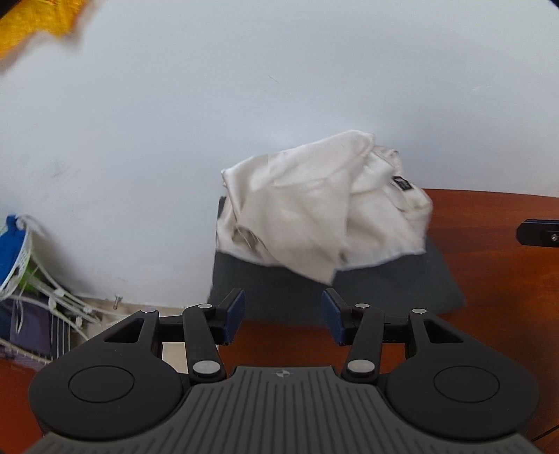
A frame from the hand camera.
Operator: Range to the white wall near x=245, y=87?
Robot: 34.2 centimetres
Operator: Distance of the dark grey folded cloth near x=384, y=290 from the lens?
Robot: 31.7 centimetres
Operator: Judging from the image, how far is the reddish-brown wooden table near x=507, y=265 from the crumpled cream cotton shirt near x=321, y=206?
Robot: 40.4 centimetres
